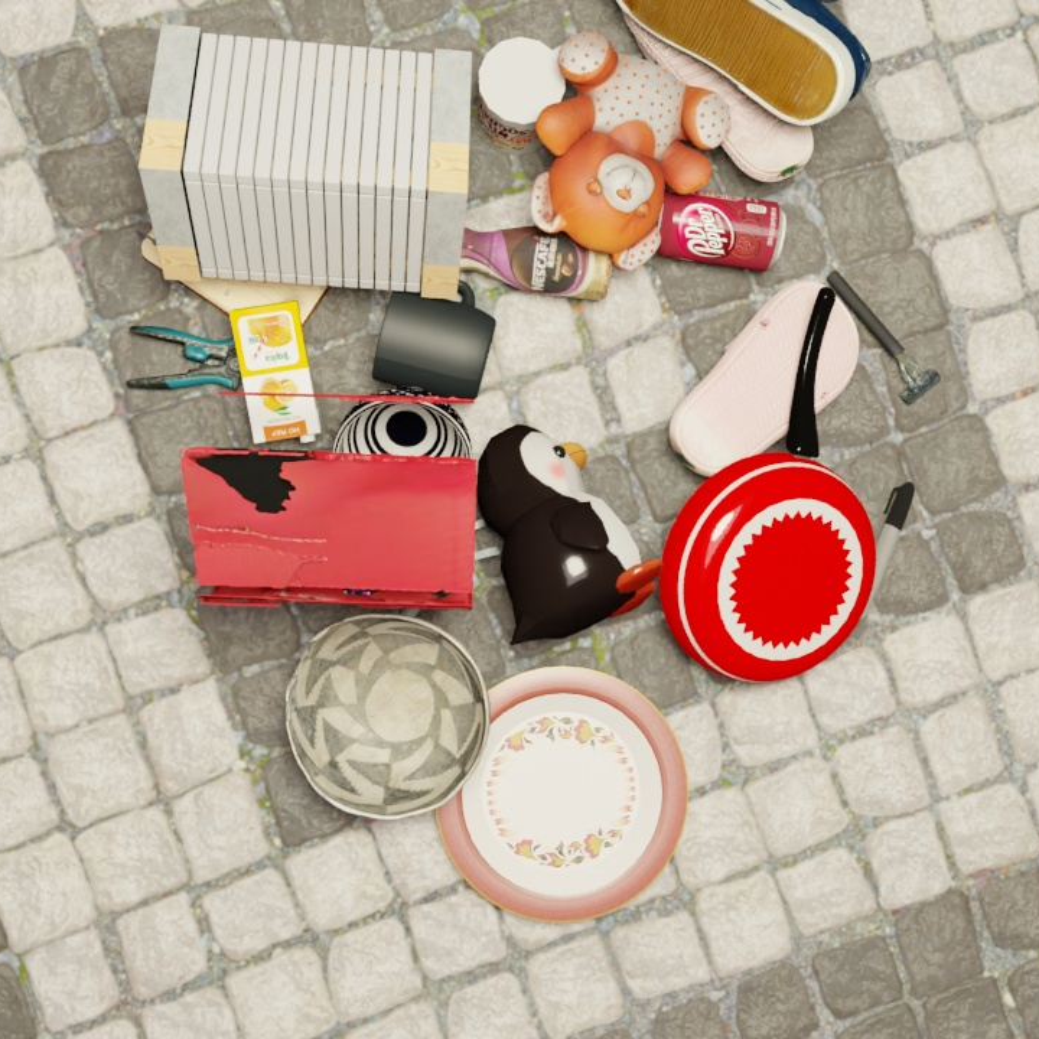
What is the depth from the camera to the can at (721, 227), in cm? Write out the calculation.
Edges: (659, 222), (784, 239)
True size across the line of sight ≈ 11.4 cm
Size in pixels = √((784 − 659)² + (239 − 222)²) = 126 px
Focal length ≈ 1320 px
Depth = focal length × true size / size in pixels = 1320 × 11.4 / 126 = 119.4 cm
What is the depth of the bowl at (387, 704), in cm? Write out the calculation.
Edges: (386, 614), (386, 820)
True size across the line of sight ≈ 18.1 cm
Size in pixels = 820 − 614 = 206 px
Depth = focal length × true size / size in pixels = 1320 × 18.1 / 206 = 116.0 cm
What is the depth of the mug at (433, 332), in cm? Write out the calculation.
Edges: (377, 339), (493, 339)
True size across the line of sight ≈ 10.3 cm
Size in pixels = 493 − 377 = 116 px
Depth = focal length × true size / size in pixels = 1320 × 10.3 / 116 = 117.2 cm
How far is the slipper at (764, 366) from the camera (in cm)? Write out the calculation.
Edges: (844, 304), (691, 468)
True size across the line of sight ≈ 20.5 cm
Size in pixels = √((844 − 691)² + (468 − 304)²) = 224 px
Depth = focal length × true size / size in pixels = 1320 × 20.5 / 224 = 120.8 cm
